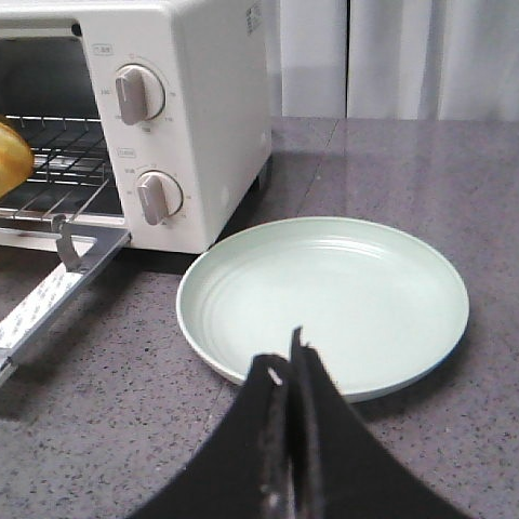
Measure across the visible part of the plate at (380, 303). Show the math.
True size ≈ 19.0 cm
Edges: (181, 283), (464, 328)
Size in the image = √((464 - 181)² + (328 - 283)²) = 287 px
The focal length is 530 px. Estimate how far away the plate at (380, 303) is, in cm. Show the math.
Depth = focal length × true size / size in the image = 530 × 19.0 / 287 = 35.1 cm
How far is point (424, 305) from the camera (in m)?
0.37
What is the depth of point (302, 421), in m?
0.09
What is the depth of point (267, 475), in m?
0.07
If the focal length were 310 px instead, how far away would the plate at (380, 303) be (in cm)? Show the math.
Depth = focal length × true size / size in the image = 310 × 19.0 / 287 = 20.5 cm
